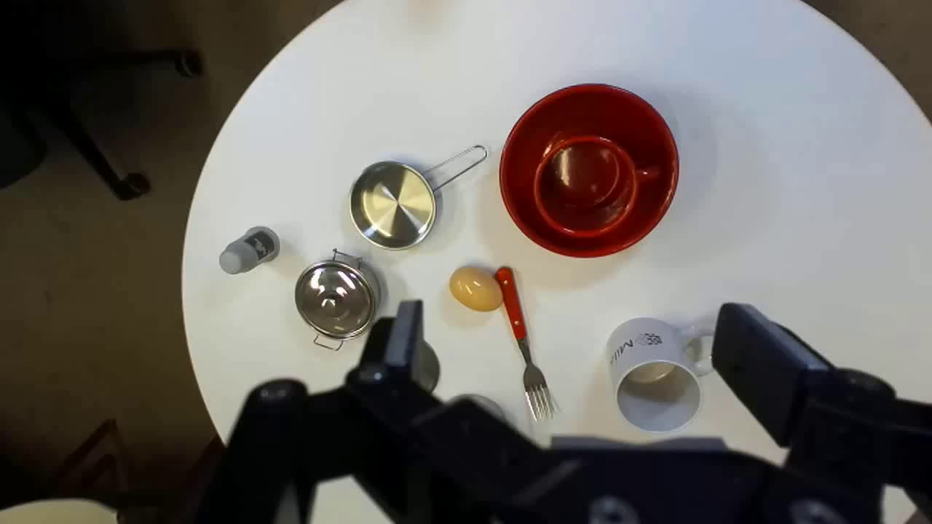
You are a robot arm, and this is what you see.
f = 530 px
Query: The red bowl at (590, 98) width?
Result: about 16.2 cm
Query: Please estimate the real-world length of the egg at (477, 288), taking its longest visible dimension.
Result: about 6.2 cm
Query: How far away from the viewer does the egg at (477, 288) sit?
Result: about 57.1 cm
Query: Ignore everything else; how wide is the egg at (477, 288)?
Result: about 4.3 cm
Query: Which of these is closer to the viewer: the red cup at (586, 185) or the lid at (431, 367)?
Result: the red cup
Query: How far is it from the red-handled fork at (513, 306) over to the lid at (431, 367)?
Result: about 13.5 cm
